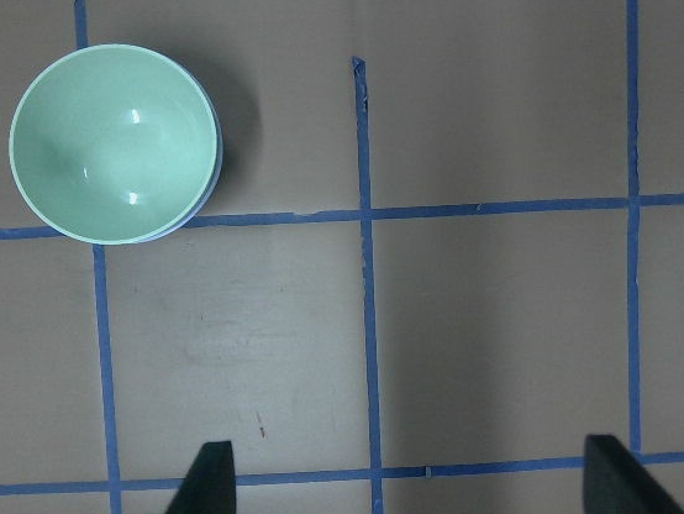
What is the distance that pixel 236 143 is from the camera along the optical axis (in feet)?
1.655

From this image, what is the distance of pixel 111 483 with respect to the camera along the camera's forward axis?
53.4 centimetres

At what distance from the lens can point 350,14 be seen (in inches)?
19.33

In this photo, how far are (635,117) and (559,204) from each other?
10.0 centimetres

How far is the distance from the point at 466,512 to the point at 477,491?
0.022 metres

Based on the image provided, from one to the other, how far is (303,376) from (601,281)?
0.928 feet

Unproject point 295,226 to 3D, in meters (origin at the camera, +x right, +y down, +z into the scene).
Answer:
(-0.041, -0.027, 0.510)

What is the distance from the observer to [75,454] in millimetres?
533

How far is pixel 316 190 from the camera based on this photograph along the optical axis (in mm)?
506

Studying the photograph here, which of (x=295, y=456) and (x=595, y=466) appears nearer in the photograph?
(x=595, y=466)

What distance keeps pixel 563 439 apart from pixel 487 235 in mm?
201

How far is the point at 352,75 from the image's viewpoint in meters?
0.496

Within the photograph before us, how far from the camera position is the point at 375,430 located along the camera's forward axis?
525 millimetres

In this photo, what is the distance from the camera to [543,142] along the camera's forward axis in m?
0.497

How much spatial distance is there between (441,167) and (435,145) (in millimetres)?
20

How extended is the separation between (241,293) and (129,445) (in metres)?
0.174

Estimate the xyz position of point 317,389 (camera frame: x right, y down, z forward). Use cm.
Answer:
(-2.2, 12.0, 52.2)

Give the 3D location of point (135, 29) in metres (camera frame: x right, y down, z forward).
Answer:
(-0.180, -0.198, 0.498)

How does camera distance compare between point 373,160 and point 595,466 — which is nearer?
point 595,466

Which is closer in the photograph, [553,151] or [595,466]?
[595,466]

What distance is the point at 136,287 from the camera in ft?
1.701
